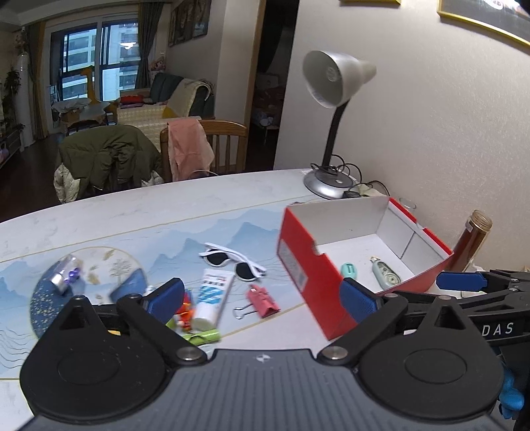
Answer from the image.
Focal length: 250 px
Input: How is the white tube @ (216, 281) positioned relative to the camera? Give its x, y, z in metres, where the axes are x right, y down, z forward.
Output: (-0.075, 0.099, 0.393)
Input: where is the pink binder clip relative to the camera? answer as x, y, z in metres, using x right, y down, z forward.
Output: (-0.006, 0.116, 0.377)
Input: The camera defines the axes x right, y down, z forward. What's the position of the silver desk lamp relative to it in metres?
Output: (0.167, -0.334, 0.488)
